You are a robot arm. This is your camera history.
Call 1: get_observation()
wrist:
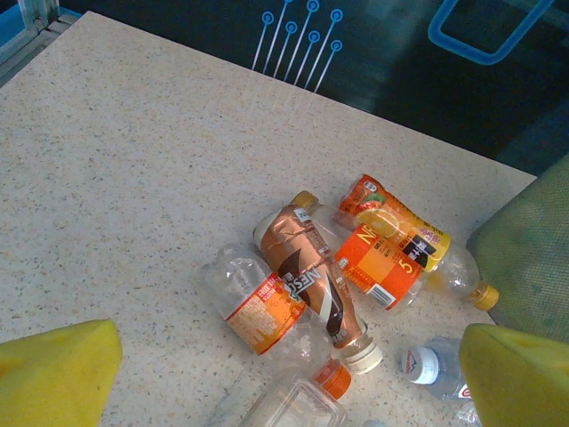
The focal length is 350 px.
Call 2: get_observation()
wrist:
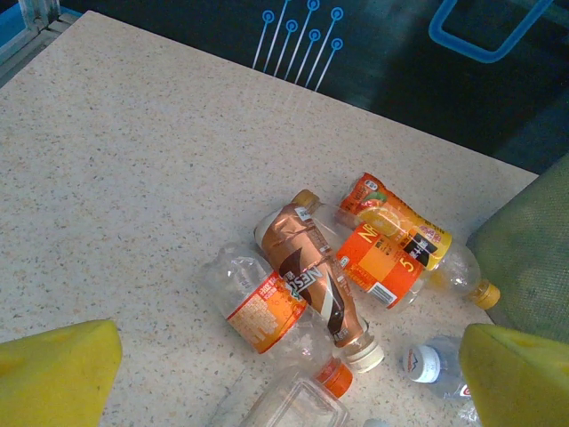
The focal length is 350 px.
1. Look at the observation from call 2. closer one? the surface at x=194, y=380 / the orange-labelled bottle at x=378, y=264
the surface at x=194, y=380
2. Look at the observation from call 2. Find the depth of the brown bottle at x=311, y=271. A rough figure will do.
31 centimetres
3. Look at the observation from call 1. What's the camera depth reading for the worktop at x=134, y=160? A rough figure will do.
38 centimetres
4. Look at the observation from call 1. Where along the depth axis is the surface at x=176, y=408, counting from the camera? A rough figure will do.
26 centimetres
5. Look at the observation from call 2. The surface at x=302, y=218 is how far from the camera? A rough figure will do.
32 centimetres
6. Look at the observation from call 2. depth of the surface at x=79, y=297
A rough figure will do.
28 centimetres
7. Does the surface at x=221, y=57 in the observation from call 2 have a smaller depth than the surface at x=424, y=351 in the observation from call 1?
no
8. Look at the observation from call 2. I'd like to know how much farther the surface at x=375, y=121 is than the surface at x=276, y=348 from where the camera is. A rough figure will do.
32 centimetres
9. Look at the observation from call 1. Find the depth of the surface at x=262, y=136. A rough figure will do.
48 centimetres
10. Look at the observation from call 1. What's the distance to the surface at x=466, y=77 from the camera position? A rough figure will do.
55 centimetres
